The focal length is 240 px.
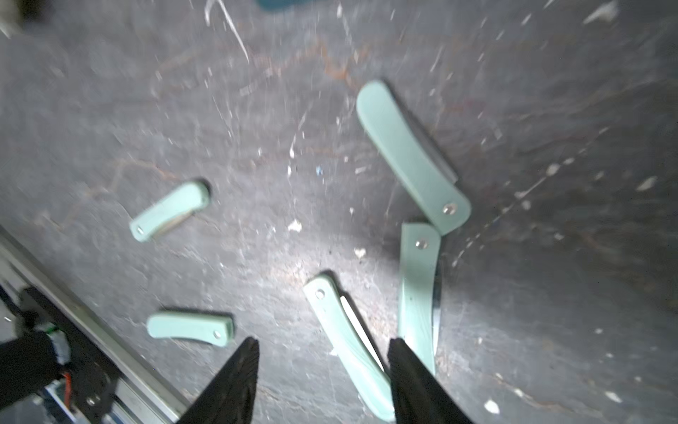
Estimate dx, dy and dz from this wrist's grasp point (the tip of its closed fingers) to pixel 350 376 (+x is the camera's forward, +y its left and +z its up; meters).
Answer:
(0.078, -0.017, -0.061)

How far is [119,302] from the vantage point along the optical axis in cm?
26.1

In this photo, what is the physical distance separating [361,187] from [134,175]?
0.761ft

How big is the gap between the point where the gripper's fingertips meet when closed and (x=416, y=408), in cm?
3.9

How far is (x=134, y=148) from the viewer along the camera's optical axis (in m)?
0.238

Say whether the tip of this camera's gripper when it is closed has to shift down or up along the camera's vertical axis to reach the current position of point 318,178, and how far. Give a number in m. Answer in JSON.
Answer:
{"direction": "up", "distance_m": 0.074}

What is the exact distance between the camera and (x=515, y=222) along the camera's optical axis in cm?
13.3

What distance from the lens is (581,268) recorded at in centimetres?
12.5

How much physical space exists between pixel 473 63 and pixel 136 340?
373 millimetres

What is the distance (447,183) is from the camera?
13.8 centimetres

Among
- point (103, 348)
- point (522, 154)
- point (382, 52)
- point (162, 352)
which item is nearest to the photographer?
point (522, 154)

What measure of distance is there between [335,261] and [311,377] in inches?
3.50

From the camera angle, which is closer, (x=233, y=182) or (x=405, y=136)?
(x=405, y=136)

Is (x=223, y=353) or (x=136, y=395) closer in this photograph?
(x=223, y=353)

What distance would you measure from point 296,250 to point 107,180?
0.234m

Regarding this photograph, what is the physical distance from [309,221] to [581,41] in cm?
17.4

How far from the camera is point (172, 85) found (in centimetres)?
21.5

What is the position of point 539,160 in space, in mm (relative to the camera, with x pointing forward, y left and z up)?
(128, -115, 26)

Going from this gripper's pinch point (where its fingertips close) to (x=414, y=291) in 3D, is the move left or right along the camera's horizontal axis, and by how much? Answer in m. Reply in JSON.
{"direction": "right", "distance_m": 0.053}

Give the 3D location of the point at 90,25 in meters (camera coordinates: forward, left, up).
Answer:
(0.250, 0.248, 0.184)

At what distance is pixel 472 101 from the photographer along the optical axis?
0.137 meters

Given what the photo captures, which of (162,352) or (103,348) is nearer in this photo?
(162,352)

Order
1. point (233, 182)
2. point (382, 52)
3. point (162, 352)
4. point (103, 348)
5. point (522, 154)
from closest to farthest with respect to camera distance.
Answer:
point (522, 154), point (382, 52), point (233, 182), point (162, 352), point (103, 348)

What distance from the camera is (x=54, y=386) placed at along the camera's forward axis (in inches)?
10.96

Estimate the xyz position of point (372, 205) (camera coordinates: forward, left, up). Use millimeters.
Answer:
(160, -31, 4)

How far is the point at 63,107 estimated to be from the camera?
0.276m

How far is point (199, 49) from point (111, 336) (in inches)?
11.82
